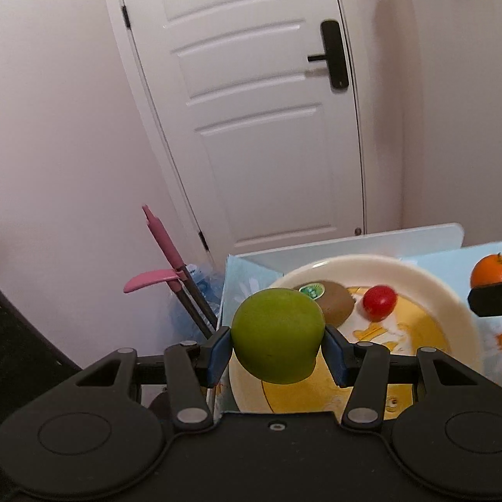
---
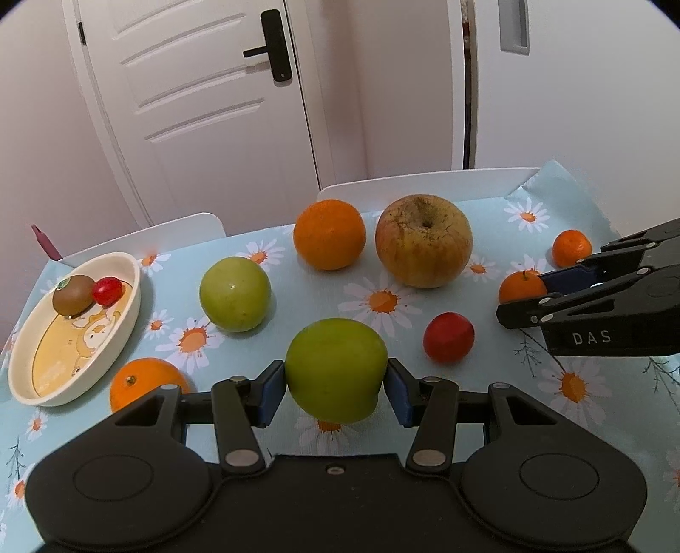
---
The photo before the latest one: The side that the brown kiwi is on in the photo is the right.
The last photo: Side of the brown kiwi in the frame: left.
